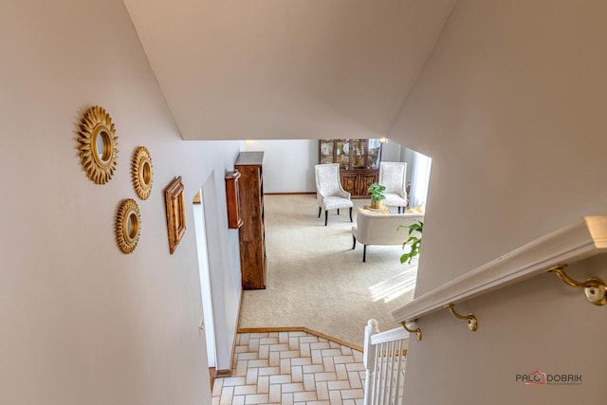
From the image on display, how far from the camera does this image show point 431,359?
151 cm

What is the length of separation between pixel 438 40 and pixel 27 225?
4.72ft

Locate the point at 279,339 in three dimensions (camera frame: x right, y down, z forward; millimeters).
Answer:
(-271, 1531, 4195)

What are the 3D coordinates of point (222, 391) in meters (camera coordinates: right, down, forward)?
(-0.75, 1.74, 3.45)

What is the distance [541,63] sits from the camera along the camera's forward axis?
0.83 metres

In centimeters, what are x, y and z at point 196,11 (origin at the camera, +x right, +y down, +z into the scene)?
(-39, -69, 136)

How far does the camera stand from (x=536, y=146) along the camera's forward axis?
0.85 m

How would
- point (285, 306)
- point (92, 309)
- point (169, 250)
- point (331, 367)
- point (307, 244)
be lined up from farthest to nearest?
1. point (307, 244)
2. point (285, 306)
3. point (331, 367)
4. point (169, 250)
5. point (92, 309)

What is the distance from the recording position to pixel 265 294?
504 centimetres

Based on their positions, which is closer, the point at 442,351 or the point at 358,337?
the point at 442,351

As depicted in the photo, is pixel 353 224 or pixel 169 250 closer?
pixel 169 250

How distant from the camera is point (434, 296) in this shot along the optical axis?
125cm

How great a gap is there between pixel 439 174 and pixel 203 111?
1174 mm

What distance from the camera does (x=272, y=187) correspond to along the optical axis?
29.8 feet

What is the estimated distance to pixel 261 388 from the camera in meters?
3.48

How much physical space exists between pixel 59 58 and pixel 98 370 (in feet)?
2.72

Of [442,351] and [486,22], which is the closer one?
[486,22]

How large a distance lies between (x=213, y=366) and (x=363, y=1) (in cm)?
348

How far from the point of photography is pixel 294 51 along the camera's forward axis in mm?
1548

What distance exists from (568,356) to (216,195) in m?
2.93

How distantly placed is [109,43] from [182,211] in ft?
3.12

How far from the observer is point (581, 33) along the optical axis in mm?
715

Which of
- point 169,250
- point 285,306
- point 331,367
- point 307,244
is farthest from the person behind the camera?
point 307,244
